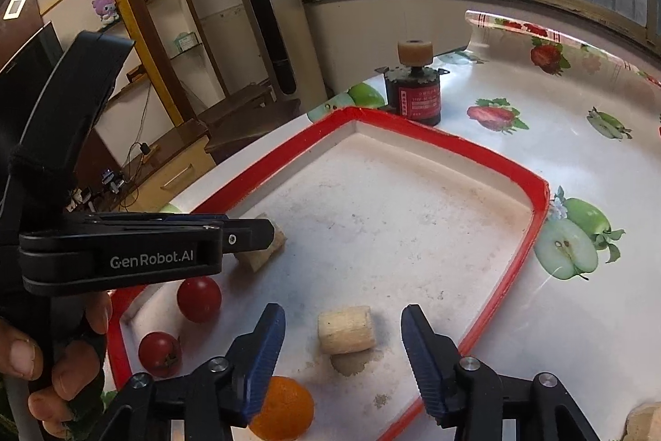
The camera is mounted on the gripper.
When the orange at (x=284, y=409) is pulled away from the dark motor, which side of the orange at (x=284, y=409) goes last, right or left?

right

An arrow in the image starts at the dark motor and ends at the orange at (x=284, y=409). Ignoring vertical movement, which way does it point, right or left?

left

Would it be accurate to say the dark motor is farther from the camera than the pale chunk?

yes

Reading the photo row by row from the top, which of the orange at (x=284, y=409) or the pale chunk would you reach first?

the pale chunk

